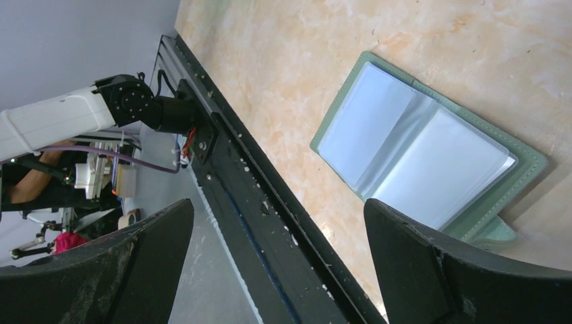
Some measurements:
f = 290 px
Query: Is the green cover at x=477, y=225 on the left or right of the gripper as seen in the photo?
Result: right
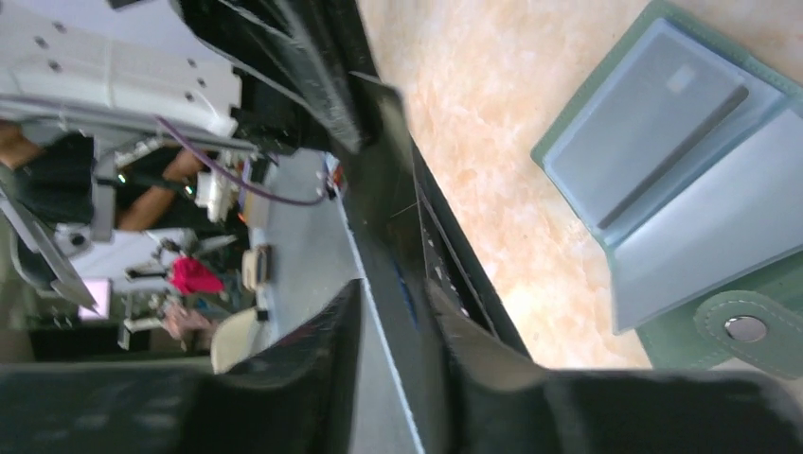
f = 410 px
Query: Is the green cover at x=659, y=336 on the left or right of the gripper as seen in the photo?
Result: right
